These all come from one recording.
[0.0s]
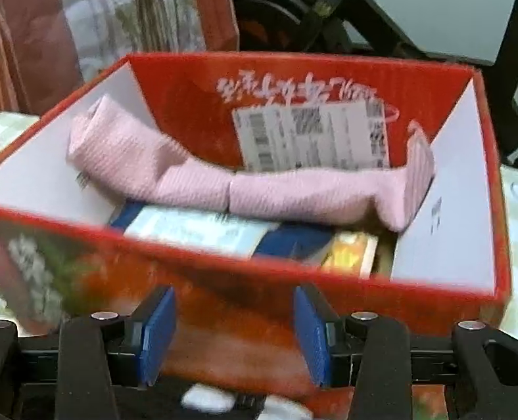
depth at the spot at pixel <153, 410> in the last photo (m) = 0.244
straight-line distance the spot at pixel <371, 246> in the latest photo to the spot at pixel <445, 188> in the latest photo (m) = 0.072
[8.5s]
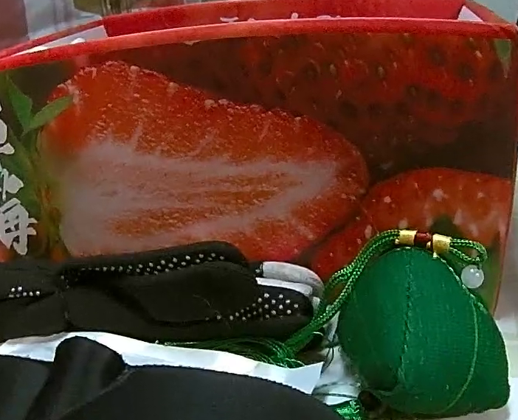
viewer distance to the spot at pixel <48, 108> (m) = 0.243
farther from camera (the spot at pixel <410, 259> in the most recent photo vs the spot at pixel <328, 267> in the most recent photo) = spot at pixel <328, 267> in the most recent photo
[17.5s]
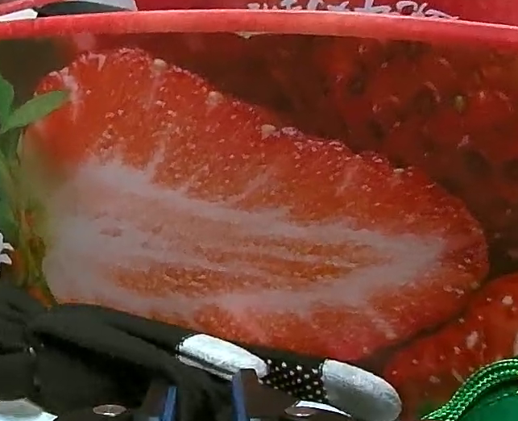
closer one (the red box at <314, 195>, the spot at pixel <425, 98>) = spot at pixel <425, 98>
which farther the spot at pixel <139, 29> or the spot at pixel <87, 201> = spot at pixel <87, 201>
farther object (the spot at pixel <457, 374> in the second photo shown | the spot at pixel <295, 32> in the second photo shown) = spot at pixel <295, 32> in the second photo shown
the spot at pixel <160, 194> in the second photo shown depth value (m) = 0.247
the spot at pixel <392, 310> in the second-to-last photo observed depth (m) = 0.172
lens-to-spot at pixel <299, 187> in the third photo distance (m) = 0.165
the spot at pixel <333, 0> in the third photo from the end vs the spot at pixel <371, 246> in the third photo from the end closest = spot at pixel <371, 246> in the third photo from the end
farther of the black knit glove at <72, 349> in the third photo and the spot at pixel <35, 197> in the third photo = spot at pixel <35, 197> in the third photo
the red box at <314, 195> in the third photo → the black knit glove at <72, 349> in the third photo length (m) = 0.081
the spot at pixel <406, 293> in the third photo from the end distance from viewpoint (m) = 0.180
